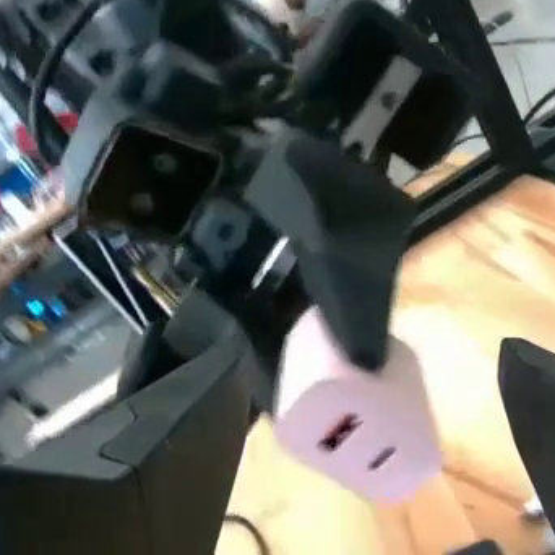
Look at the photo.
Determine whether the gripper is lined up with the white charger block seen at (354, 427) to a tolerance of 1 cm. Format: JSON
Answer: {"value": false}
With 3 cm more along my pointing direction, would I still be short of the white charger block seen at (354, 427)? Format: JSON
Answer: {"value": false}
